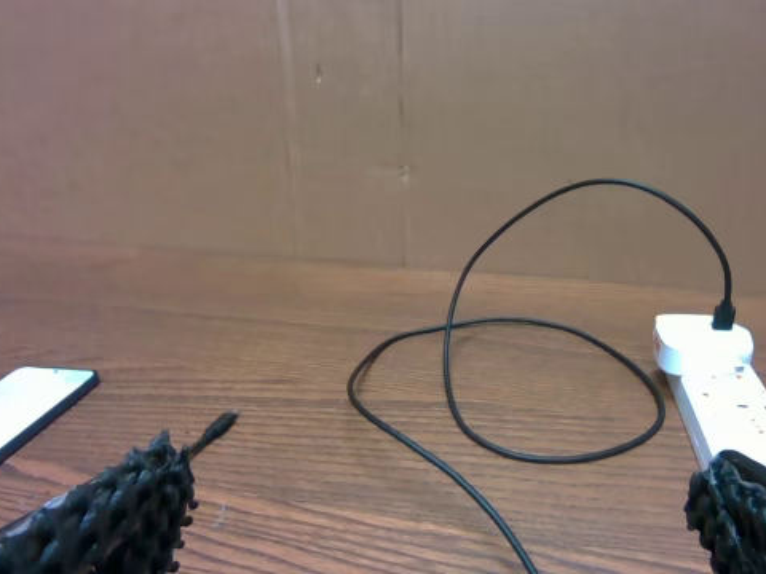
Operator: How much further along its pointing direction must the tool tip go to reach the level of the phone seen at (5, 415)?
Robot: 231 millimetres.
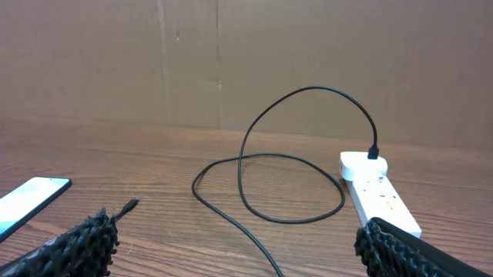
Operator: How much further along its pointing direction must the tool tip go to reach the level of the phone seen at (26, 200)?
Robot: 231 millimetres.
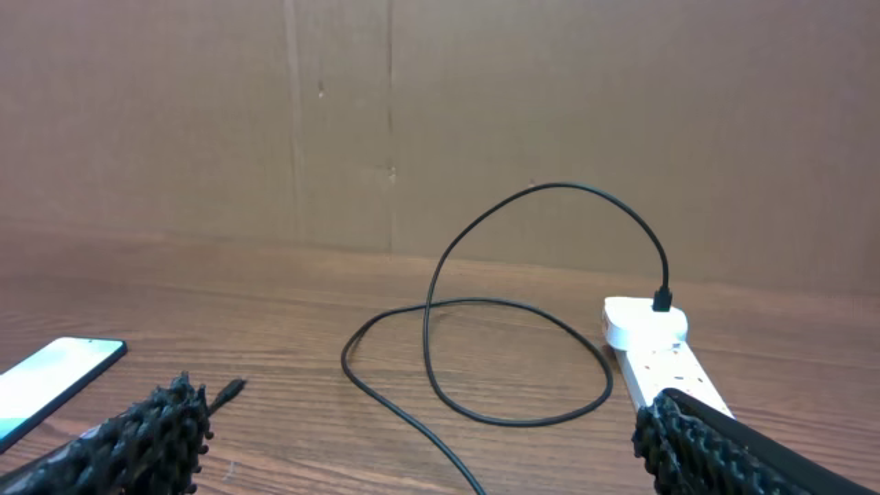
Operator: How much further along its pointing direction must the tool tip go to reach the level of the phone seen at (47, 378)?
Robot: 225 millimetres.
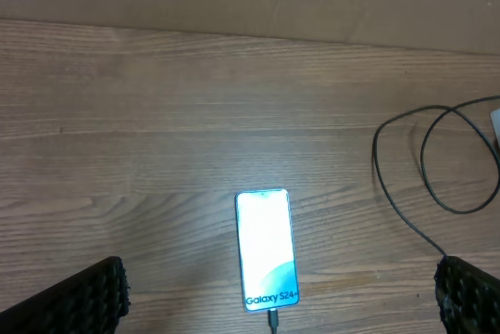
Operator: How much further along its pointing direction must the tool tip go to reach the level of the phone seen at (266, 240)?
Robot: 258 millimetres.
